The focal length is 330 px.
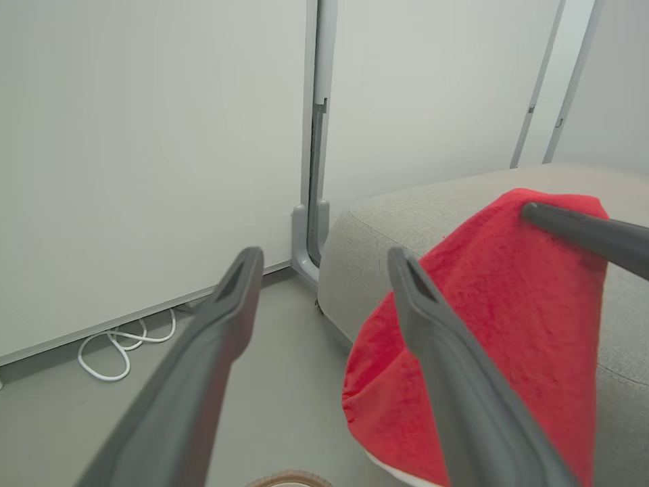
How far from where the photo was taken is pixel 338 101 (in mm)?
805

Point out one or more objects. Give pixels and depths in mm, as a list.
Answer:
- sofa (376, 222): 564 mm
- red garment (513, 325): 176 mm

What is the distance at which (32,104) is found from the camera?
484 mm

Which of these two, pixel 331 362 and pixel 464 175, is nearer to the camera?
pixel 331 362

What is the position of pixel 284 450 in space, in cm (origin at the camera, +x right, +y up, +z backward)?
(-6.6, -35.1, -56.2)

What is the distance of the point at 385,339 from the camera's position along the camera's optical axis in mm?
249

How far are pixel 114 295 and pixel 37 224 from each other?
200mm

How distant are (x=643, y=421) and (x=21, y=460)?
83.9cm

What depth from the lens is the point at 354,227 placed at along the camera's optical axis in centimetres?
59.2

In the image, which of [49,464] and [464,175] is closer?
[49,464]

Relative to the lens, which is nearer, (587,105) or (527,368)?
(527,368)

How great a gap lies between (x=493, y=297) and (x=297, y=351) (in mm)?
626

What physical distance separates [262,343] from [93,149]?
0.509 meters

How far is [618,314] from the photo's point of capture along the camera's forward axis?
1.119 feet

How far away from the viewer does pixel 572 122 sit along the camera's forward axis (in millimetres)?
1281

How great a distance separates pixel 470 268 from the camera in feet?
0.625

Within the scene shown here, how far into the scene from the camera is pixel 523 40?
1.116 meters

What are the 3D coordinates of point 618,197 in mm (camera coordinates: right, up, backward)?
(619, 96, -650)
